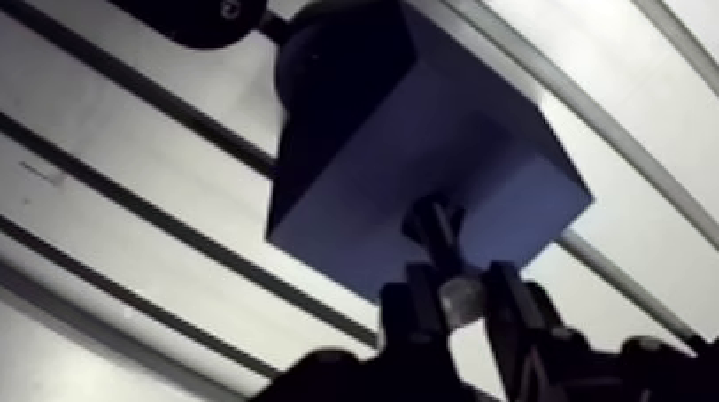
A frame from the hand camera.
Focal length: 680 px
Query: How far is the spot at pixel (641,144) away from the blue block seen at (390,131) in m? Just the number.
Result: 0.141
Query: Distance from the spot at pixel (595,48) to the spot at pixel (525,333) in m? Just the number.
Result: 0.152
Query: What distance separates the spot at pixel (595,48) from the camera in m? Just the number.
Result: 0.252
Query: Depth reading at the blue block seen at (390,131) in m? Just the number.
Result: 0.190
Query: Estimate how far from the lens the spot at pixel (179,75) is. [m] Just the number.
Result: 0.252
